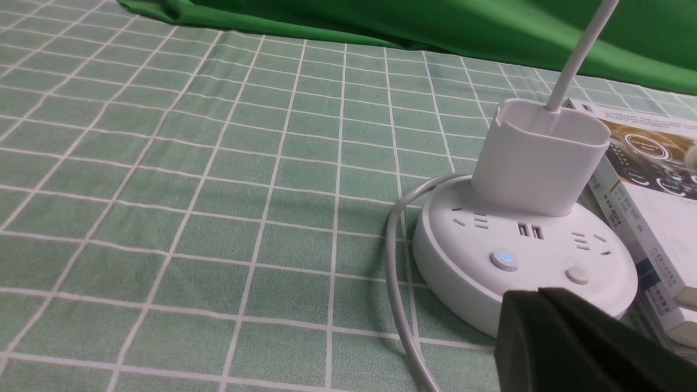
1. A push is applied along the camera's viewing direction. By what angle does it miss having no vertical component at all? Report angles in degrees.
37
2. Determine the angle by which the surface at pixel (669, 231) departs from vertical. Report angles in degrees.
88
